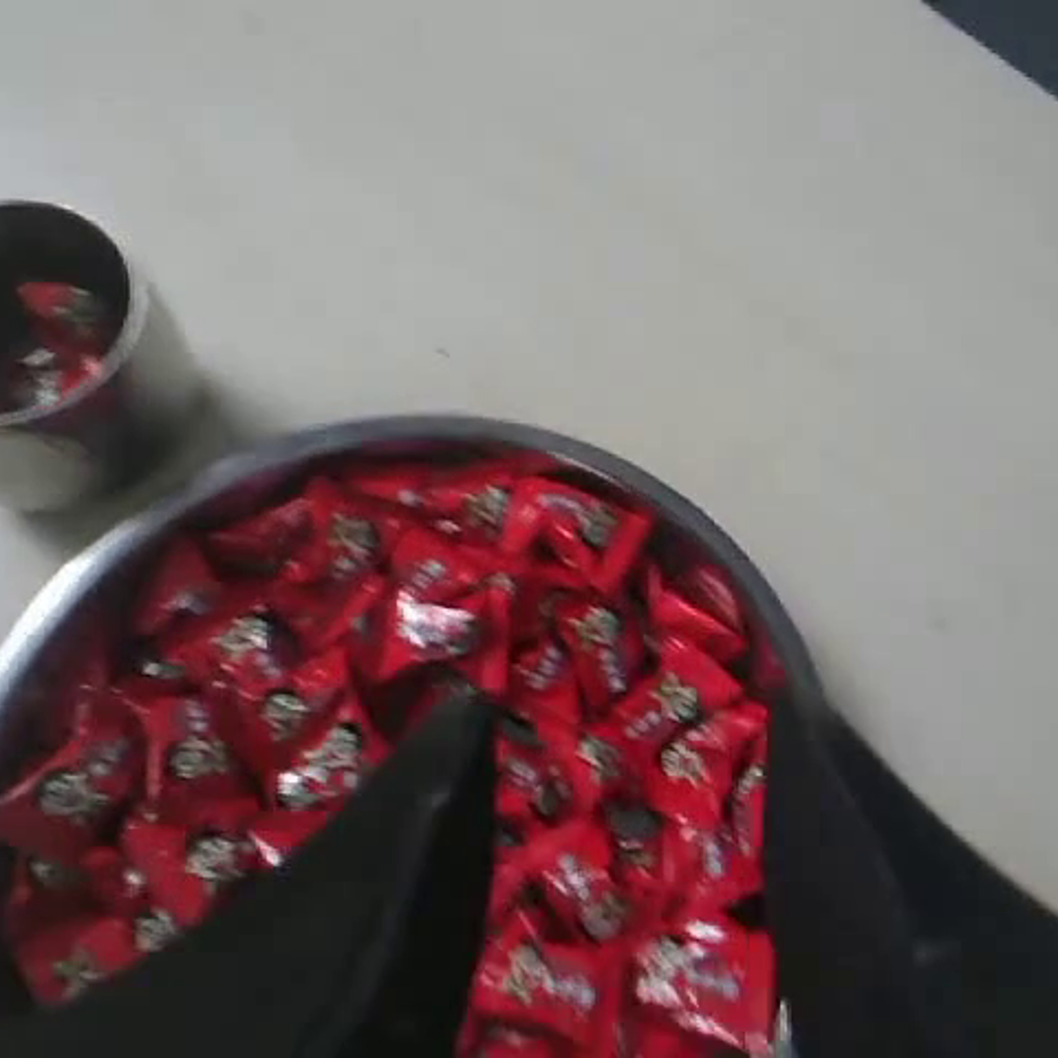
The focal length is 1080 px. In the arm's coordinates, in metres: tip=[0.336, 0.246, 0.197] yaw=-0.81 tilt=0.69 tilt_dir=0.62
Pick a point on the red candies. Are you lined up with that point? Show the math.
Red candies: at (602, 664)
Where the gripper would land if it went straight down: (538, 818)
Gap right in the image ~ 0.017 m
Gap up in the image ~ 0.044 m
Image right, in the arm's axes = (cos(yaw), sin(yaw)) = (cos(-0.81), sin(-0.81)) = (0.689, -0.724)
Image up, in the arm's axes = (-sin(yaw), cos(yaw)) = (0.724, 0.689)
Move = gap right * image right + gap up * image up = 0.017 * (0.689, -0.724) + 0.044 * (0.724, 0.689) = (0.044, 0.018) m
New position = tip + move = (0.336, 0.246) + (0.044, 0.018) = (0.380, 0.264) m
Distance to move = sqrt(0.044**2 + 0.018**2) = 0.048 m
Lined up (within 0.02 m)? 0.048 >= 0.02, so no
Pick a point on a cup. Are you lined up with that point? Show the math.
Cup: at (38, 355)
Where the gripper would land if it went straight down: (538, 818)
Gap right in the image ~ -0.147 m
Gap up in the image ~ 0.122 m
Image right, in the arm's axes = (cos(yaw), sin(yaw)) = (cos(-0.81), sin(-0.81)) = (0.689, -0.724)
Image up, in the arm's axes = (-sin(yaw), cos(yaw)) = (0.724, 0.689)
Move = gap right * image right + gap up * image up = -0.147 * (0.689, -0.724) + 0.122 * (0.724, 0.689) = (-0.013, 0.190) m
New position = tip + move = (0.336, 0.246) + (-0.013, 0.190) = (0.323, 0.436) m
Distance to move = sqrt((-0.013)**2 + 0.190**2) = 0.190 m
Lined up (within 0.02 m)? 0.190 >= 0.02, so no
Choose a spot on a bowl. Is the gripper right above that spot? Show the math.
Bowl: at (71, 607)
Where the gripper would land if it went straight down: (538, 818)
Gap right in the image ~ -0.126 m
Gap up in the image ~ 0.051 m
Image right, in the arm's axes = (cos(yaw), sin(yaw)) = (cos(-0.81), sin(-0.81)) = (0.689, -0.724)
Image up, in the arm's axes = (-sin(yaw), cos(yaw)) = (0.724, 0.689)
Move = gap right * image right + gap up * image up = -0.126 * (0.689, -0.724) + 0.051 * (0.724, 0.689) = (-0.050, 0.126) m
New position = tip + move = (0.336, 0.246) + (-0.050, 0.126) = (0.286, 0.372) m
Distance to move = sqrt((-0.050)**2 + 0.126**2) = 0.136 m
Lined up (within 0.02 m)? 0.136 >= 0.02, so no
